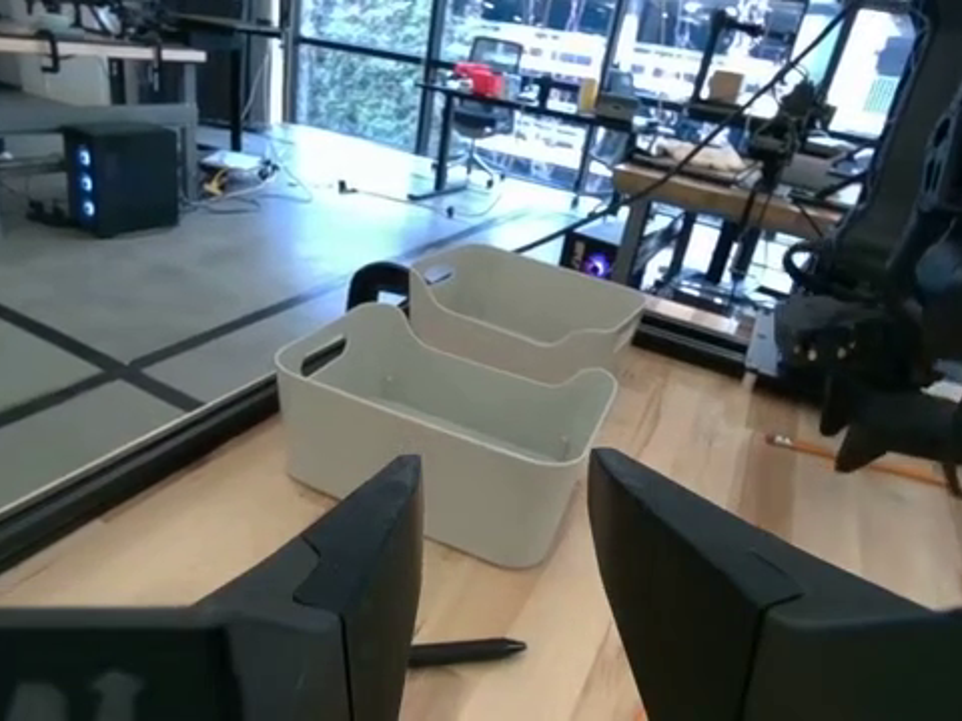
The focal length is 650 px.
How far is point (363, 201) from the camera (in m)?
4.145
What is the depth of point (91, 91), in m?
3.244
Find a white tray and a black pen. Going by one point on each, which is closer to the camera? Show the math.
White tray: at (510, 311), depth ≈ 64.1 cm
Black pen: at (488, 649), depth ≈ 31.3 cm
Depths: 31.3 < 64.1
Closer to the camera: black pen
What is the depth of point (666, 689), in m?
0.078
